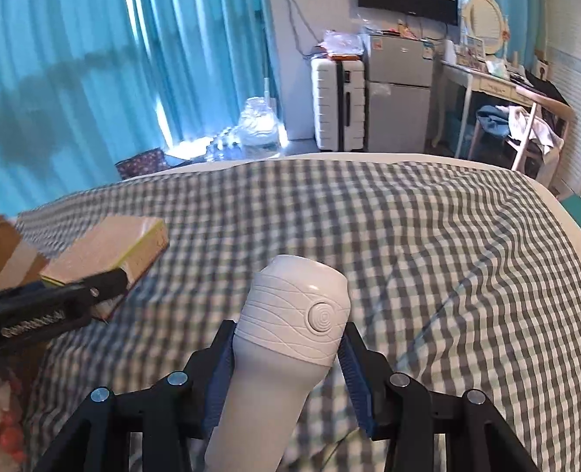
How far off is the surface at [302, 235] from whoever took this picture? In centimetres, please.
Depth: 27.3 cm.
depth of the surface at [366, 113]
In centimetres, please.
Approximately 140.4 cm.
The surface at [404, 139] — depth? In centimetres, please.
The camera is 148.2 cm from the surface at [404, 139].
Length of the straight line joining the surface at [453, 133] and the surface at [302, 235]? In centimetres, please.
Roughly 180.5 cm.
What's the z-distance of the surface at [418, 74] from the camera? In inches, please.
Its depth is about 47.0 in.
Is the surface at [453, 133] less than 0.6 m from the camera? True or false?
False.
